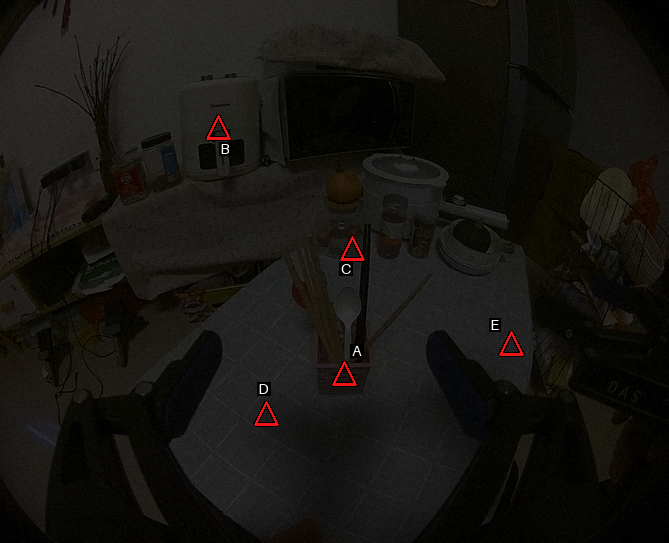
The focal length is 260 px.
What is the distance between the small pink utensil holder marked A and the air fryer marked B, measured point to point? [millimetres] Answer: 634
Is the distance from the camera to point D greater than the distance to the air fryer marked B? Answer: No
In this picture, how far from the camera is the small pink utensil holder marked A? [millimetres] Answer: 316
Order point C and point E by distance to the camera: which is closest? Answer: point E
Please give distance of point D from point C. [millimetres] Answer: 414
